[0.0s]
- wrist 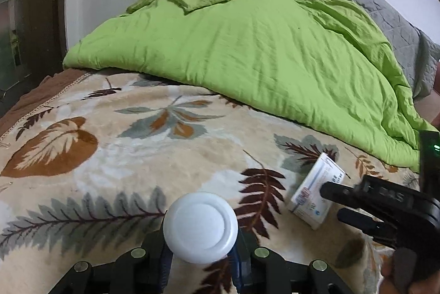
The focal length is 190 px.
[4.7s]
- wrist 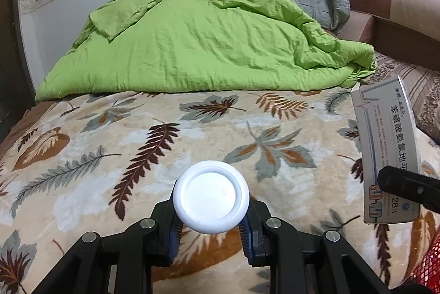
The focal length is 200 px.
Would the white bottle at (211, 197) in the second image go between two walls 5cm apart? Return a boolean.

True

